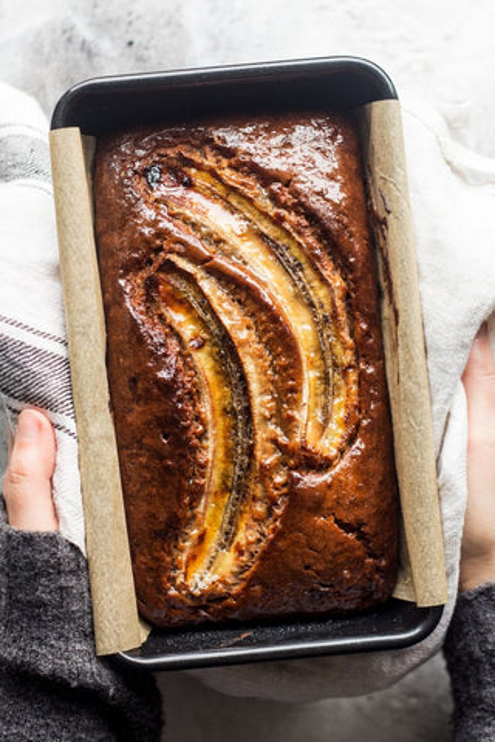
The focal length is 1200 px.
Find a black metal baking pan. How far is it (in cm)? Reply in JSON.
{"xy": [242, 99], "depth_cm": 50.8}
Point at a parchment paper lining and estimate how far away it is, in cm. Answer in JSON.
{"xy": [98, 398], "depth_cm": 49.7}
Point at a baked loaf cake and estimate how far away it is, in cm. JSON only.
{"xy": [248, 370], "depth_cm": 49.7}
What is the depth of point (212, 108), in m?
0.51
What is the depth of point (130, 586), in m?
0.50
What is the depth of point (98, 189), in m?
0.51
